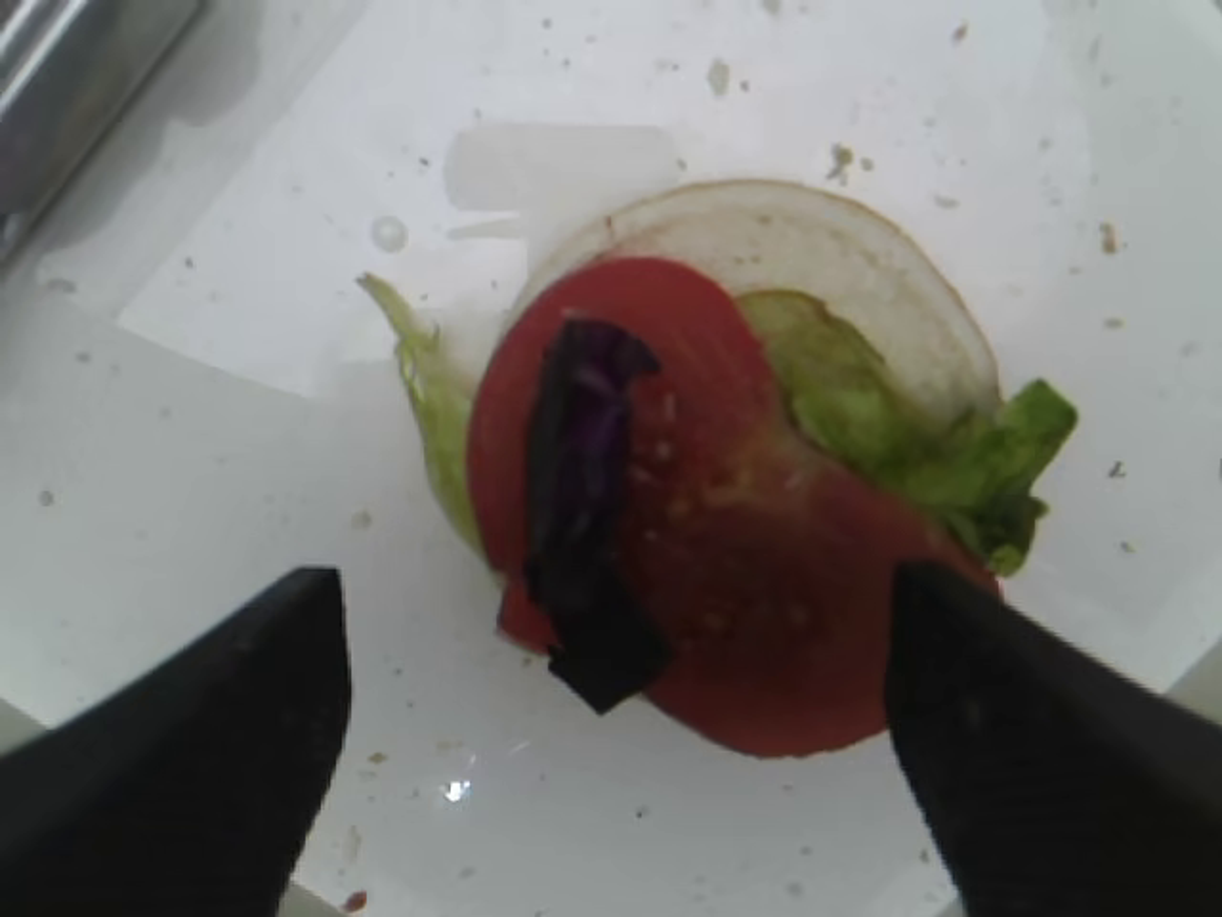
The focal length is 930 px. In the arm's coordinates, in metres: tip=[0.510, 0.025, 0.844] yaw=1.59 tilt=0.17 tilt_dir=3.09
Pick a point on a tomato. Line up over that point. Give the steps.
Tomato: pixel (716, 554)
Where the gripper would land: (617, 576)
Error right in the picture ≈ 0.016 m
Error up in the picture ≈ 0.002 m
Picture right, in the arm's axes = (cos(yaw), sin(yaw)) = (cos(1.59), sin(1.59)) = (-0.019, 1.000)
Picture up, in the arm's axes = (-sin(yaw), cos(yaw)) = (-1.000, -0.019)
Move = error right * picture right + error up * picture up = 0.016 * (-0.019, 1.000) + 0.002 * (-1.000, -0.019) = (-0.002, 0.016) m
Goal = tip + move = (0.510, 0.025) + (-0.002, 0.016) = (0.508, 0.041) m
Length of the move = sqrt((-0.002)^2 + 0.016^2) = 0.016 m
Lined up to begin with (within 0.02 m)? 0.016 < 0.02, so yes
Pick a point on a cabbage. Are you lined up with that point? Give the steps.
Cabbage: pixel (587, 505)
Where the gripper would land: (617, 576)
Error right in the picture ≈ -0.004 m
Error up in the picture ≈ 0.013 m
Picture right, in the arm's axes = (cos(yaw), sin(yaw)) = (cos(1.59), sin(1.59)) = (-0.019, 1.000)
Picture up, in the arm's axes = (-sin(yaw), cos(yaw)) = (-1.000, -0.019)
Move = error right * picture right + error up * picture up = -0.004 * (-0.019, 1.000) + 0.013 * (-1.000, -0.019) = (-0.013, -0.004) m
Goal = tip + move = (0.510, 0.025) + (-0.013, -0.004) = (0.497, 0.021) m
Length of the move = sqrt((-0.013)^2 + (-0.004)^2) = 0.014 m
Lined up (within 0.02 m)? 0.014 < 0.02, so yes
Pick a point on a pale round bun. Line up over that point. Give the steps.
Pale round bun: pixel (869, 287)
Where the gripper would land: (617, 576)
Error right in the picture ≈ 0.041 m
Error up in the picture ≈ 0.041 m
Picture right, in the arm's axes = (cos(yaw), sin(yaw)) = (cos(1.59), sin(1.59)) = (-0.019, 1.000)
Picture up, in the arm's axes = (-sin(yaw), cos(yaw)) = (-1.000, -0.019)
Move = error right * picture right + error up * picture up = 0.041 * (-0.019, 1.000) + 0.041 * (-1.000, -0.019) = (-0.042, 0.040) m
Goal = tip + move = (0.510, 0.025) + (-0.042, 0.040) = (0.468, 0.065) m
Length of the move = sqrt((-0.042)^2 + 0.040^2) = 0.058 m
Lined up to begin with (within 0.02 m)? 0.058 >= 0.02, so no
